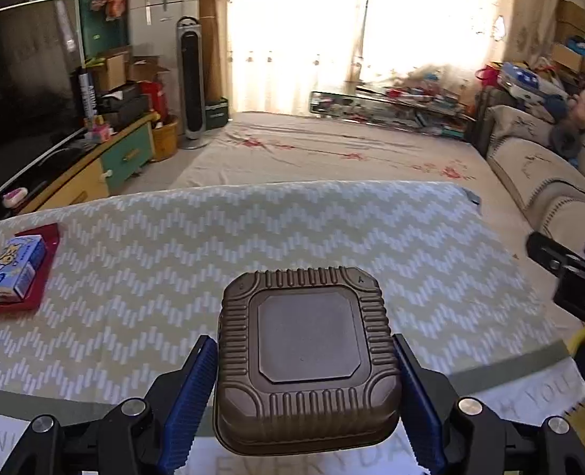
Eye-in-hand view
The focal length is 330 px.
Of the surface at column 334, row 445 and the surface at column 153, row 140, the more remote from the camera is the surface at column 153, row 140.
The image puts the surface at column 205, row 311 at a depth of 26 cm.
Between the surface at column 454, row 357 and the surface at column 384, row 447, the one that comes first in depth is the surface at column 384, row 447.
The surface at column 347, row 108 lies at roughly 235 cm from the camera.
